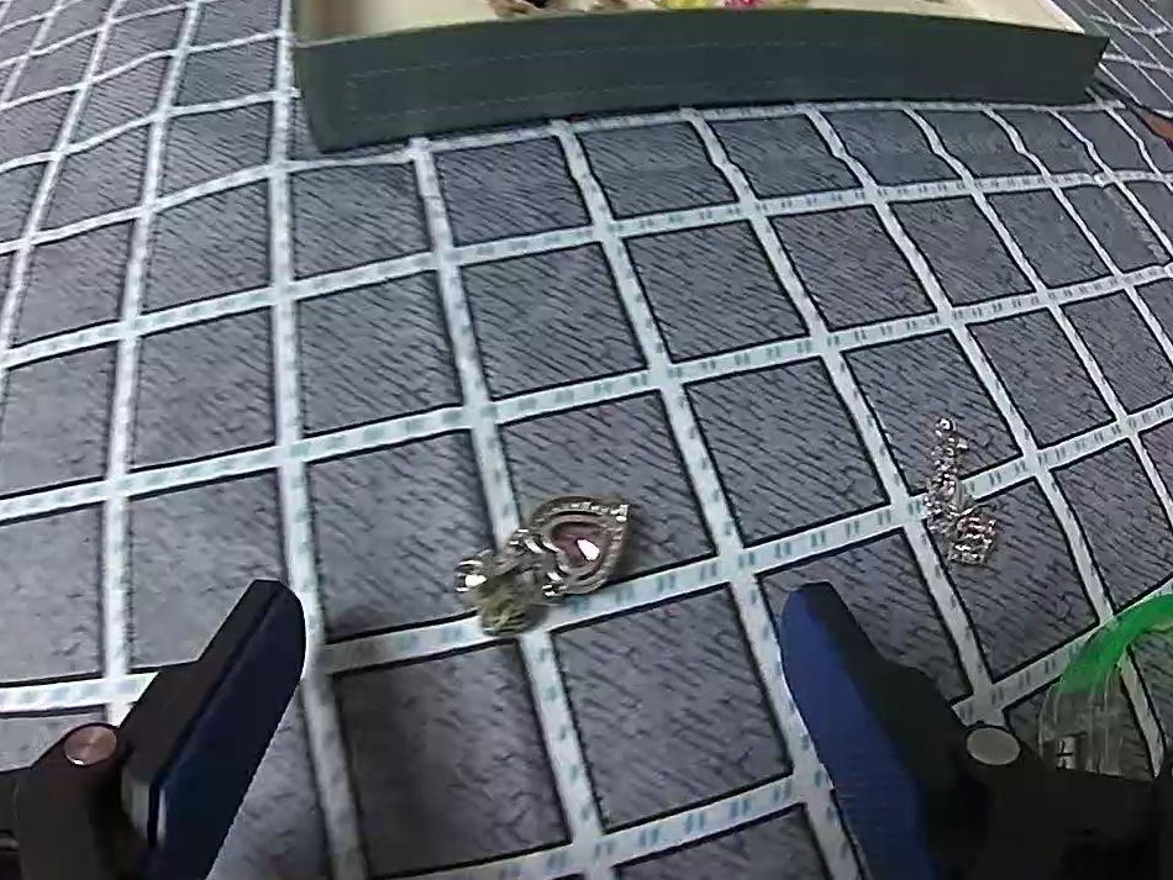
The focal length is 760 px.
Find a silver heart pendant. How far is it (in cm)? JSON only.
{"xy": [552, 553], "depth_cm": 13.6}
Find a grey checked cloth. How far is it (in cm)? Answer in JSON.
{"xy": [163, 411], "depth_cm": 15.2}
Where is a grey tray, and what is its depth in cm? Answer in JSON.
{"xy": [694, 72], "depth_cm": 20.3}
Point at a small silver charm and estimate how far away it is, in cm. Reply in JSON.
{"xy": [960, 498], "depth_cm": 14.4}
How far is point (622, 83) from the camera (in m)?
0.201
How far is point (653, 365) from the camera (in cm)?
16.2
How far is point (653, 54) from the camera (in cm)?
19.4
